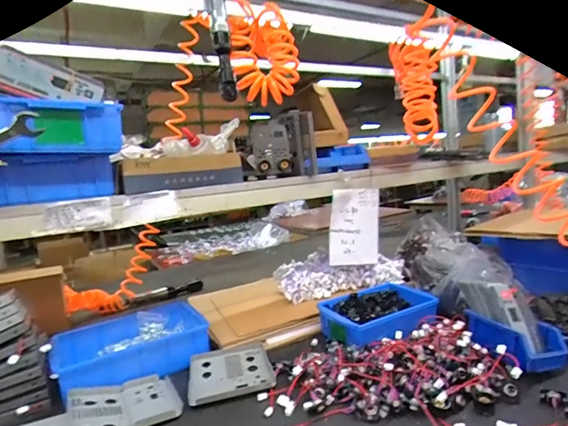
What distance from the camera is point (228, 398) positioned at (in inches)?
27.47

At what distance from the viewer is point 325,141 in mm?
1153

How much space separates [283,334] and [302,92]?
711 mm

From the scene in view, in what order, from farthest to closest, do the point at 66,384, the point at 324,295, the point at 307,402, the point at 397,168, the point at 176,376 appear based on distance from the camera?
the point at 397,168, the point at 324,295, the point at 176,376, the point at 66,384, the point at 307,402

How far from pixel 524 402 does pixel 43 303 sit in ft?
3.951

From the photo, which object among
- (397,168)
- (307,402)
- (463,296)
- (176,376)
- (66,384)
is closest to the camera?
(307,402)

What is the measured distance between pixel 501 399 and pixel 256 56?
837 mm

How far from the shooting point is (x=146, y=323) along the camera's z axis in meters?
0.973

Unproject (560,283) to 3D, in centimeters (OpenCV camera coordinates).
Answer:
(79.7, 20.5, 105.5)

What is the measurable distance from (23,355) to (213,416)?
1.209 ft

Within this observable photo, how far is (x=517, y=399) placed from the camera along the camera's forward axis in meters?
0.612

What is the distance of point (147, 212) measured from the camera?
796mm

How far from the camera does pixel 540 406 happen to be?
1.967 ft

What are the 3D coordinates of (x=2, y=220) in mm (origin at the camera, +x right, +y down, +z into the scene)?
(-491, 14, 704)

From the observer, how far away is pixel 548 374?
650 mm

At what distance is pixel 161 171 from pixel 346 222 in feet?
1.711

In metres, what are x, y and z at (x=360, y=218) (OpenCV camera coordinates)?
(0.224, 0.016, 1.102)

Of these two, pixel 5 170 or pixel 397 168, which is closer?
pixel 5 170

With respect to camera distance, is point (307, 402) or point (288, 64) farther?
point (288, 64)

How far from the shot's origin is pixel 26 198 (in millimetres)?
720

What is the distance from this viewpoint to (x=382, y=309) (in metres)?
0.930

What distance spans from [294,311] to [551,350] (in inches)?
23.21

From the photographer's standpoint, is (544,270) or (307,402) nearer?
(307,402)
